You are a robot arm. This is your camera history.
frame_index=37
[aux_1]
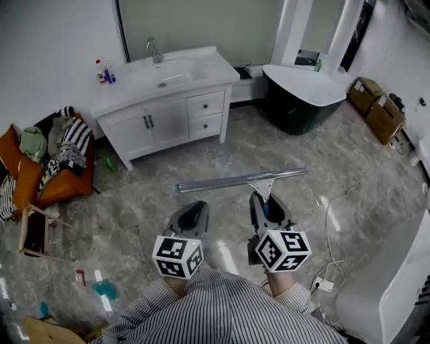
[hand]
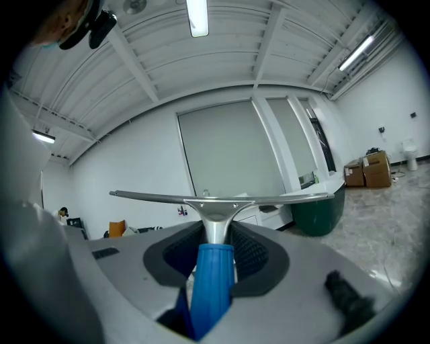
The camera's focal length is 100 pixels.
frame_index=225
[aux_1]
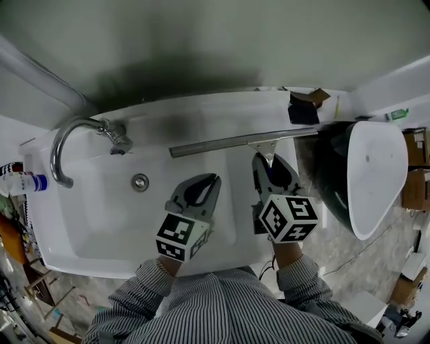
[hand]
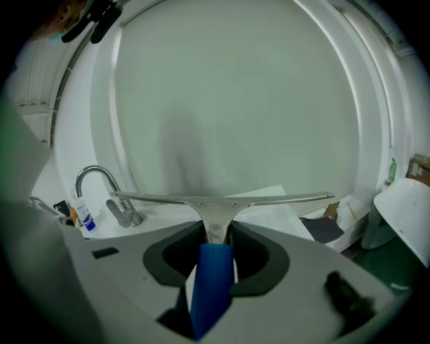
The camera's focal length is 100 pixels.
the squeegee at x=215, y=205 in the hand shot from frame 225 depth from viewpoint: 0.11 metres
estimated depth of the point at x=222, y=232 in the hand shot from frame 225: 0.09 metres
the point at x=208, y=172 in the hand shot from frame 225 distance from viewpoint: 0.49 metres
